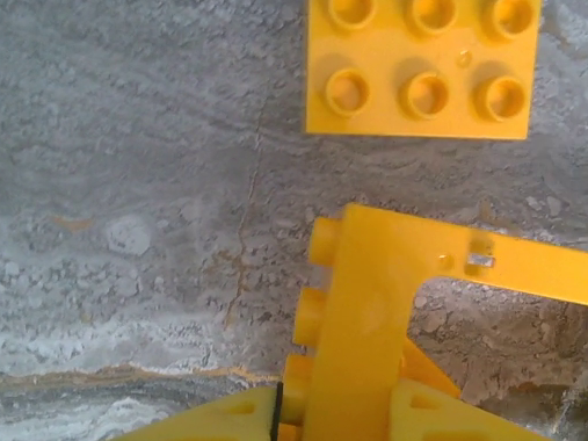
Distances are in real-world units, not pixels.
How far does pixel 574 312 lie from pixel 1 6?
0.162m

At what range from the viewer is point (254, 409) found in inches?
3.01

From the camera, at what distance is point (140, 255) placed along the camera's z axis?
0.115 meters

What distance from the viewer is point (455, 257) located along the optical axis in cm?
8.0

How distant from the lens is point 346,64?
9.1cm

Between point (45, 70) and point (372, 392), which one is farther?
point (45, 70)

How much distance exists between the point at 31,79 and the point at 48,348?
0.066 metres

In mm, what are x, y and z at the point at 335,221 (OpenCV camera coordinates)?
(8, 0, 85)

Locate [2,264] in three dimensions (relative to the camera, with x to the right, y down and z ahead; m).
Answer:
(-0.071, 0.011, 0.114)

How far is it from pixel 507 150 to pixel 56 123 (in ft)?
0.362

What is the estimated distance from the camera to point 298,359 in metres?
0.087

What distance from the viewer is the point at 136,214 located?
11.3cm

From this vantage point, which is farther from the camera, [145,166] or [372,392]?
[145,166]

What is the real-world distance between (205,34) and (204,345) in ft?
0.251

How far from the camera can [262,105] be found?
110 mm

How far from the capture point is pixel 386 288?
8.0 centimetres

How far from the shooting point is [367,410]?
0.077 metres

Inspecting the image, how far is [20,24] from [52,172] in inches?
1.29

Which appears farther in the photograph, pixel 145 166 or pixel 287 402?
pixel 145 166

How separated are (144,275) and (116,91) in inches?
1.75

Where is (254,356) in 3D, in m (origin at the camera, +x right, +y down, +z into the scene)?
(-0.010, 0.036, 0.120)
